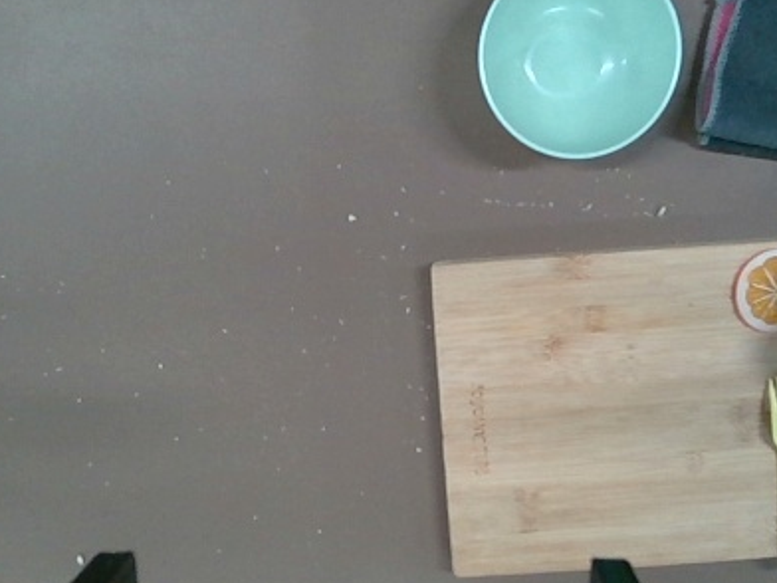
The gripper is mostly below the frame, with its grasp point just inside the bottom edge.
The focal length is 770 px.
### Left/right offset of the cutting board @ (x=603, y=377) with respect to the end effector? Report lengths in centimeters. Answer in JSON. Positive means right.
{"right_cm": 14.2}

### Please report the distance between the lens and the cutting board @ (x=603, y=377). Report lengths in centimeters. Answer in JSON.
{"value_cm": 53.6}

